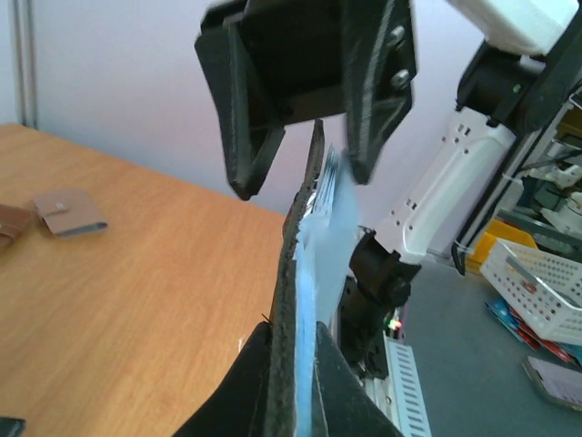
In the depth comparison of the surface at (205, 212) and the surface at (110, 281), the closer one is the surface at (110, 281).
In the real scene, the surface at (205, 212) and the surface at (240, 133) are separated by 56.4 cm, point to point.
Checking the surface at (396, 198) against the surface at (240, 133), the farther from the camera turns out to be the surface at (396, 198).
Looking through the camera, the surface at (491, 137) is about 38.6 cm away.
